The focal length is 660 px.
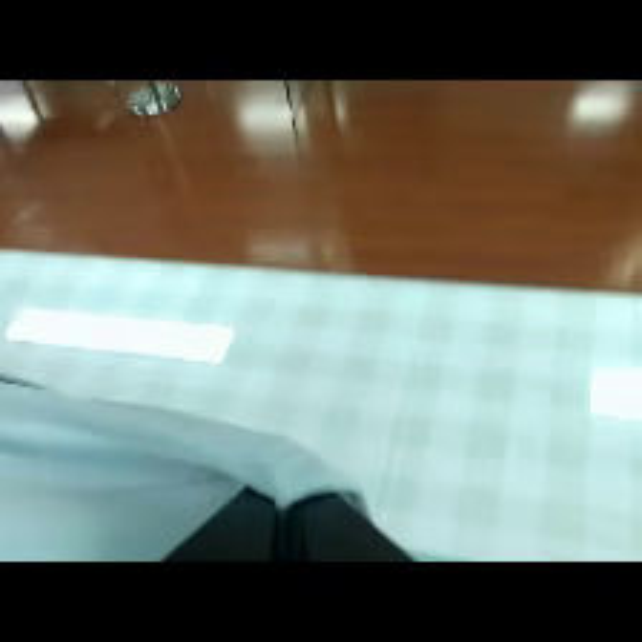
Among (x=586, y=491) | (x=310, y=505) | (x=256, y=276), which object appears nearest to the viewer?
(x=310, y=505)

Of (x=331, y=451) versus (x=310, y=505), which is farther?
(x=331, y=451)

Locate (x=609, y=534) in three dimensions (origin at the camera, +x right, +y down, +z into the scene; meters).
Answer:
(0.305, 0.165, 0.610)

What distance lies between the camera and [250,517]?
15.4 cm

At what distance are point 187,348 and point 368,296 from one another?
246 millimetres

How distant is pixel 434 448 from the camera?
698 millimetres

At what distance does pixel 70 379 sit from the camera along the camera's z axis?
34.05 inches

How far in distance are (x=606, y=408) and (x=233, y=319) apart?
18.02 inches

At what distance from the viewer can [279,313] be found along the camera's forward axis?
0.871 m

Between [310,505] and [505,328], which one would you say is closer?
[310,505]

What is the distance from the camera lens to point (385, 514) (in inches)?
26.07

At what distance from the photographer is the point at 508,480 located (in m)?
0.661

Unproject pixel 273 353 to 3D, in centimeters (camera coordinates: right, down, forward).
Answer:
(-0.6, -0.3, 82.7)

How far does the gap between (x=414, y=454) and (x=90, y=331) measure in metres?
0.482

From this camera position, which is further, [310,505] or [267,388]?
[267,388]

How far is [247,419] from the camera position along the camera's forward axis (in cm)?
76.8

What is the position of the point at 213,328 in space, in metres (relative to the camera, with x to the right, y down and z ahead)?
(-0.087, -0.038, 0.876)

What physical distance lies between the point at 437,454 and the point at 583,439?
0.147 m

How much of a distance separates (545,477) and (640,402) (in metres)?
0.138

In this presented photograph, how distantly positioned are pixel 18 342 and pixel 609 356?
76.1 centimetres

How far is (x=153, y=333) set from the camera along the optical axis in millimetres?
890

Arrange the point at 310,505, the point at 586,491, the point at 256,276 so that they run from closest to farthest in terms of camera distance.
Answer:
the point at 310,505 → the point at 586,491 → the point at 256,276

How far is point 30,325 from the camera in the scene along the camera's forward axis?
3.108 ft
